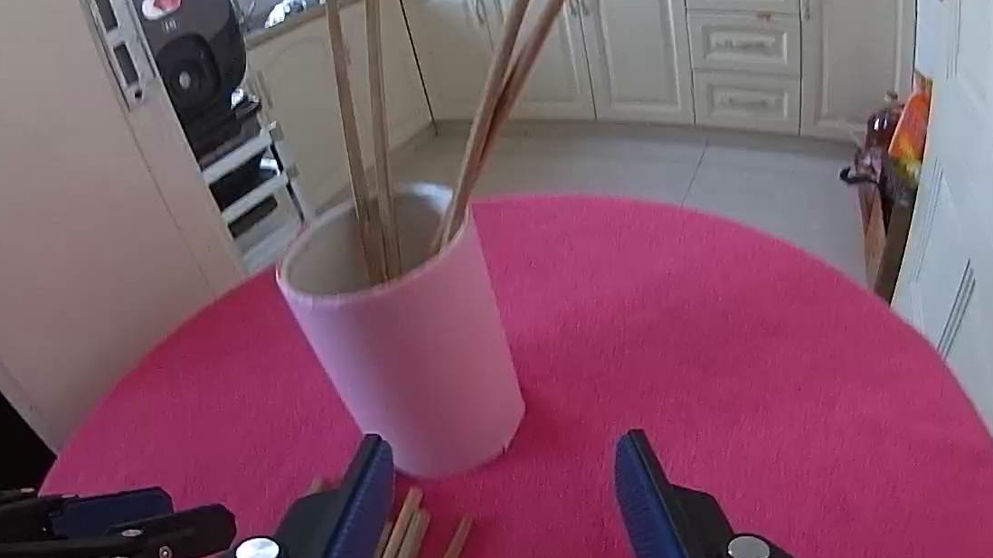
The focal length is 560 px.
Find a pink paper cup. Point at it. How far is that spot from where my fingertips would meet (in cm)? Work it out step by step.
Where the fingertips would meet: pixel (508, 461), depth ≈ 12.9 cm
Pink paper cup: pixel (411, 352), depth ≈ 20.6 cm
Forward = object depth - fingertip depth = 20.6 - 12.9 = 7.7 cm
Right of the fingertips ≈ -3.5 cm
Down from the fingertips ≈ -2.0 cm
Distance = √(forward² + right² + down²) = √(7.7² + (-3.5)² + (-2.0)²) = 8.7 cm
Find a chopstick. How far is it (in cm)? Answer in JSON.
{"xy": [487, 110], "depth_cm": 19.3}
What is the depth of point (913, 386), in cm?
22.1
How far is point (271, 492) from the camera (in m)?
0.261
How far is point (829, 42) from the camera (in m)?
1.504
